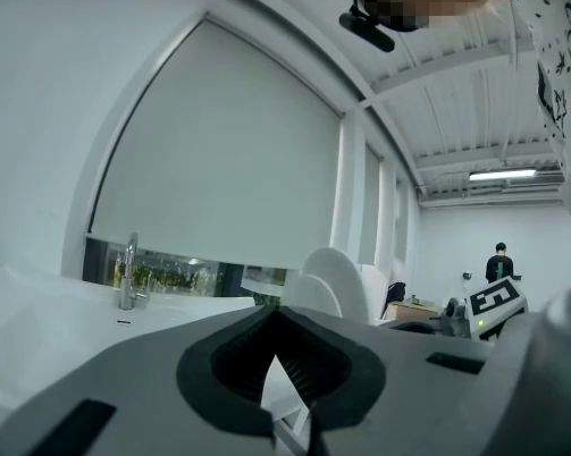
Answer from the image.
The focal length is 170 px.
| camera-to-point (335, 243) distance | 54.7 inches |
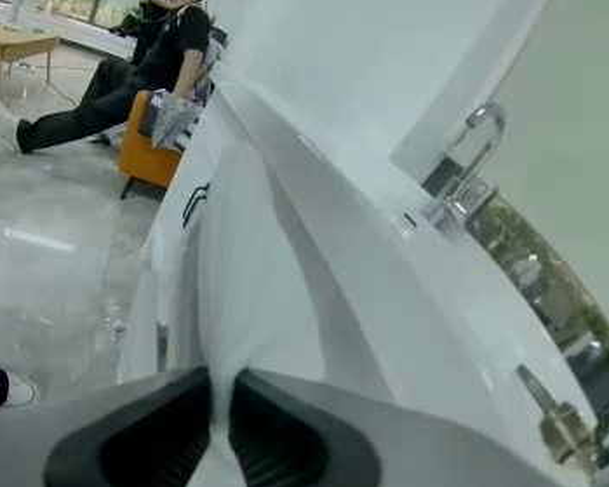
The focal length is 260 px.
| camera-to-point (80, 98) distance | 55.5 inches |
